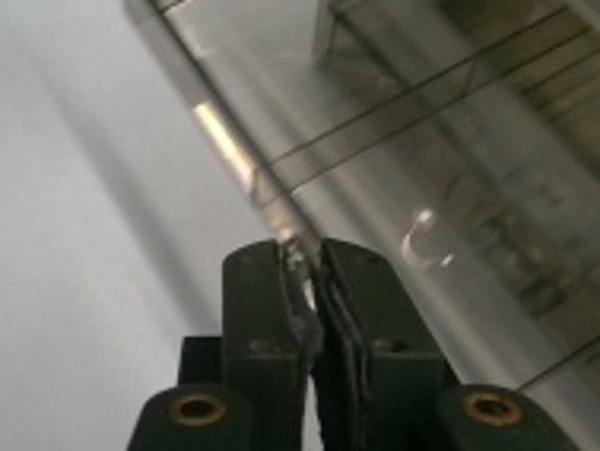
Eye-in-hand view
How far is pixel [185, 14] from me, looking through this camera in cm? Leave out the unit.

29.6

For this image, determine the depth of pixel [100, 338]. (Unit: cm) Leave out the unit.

22.8

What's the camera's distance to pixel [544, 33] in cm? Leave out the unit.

18.6

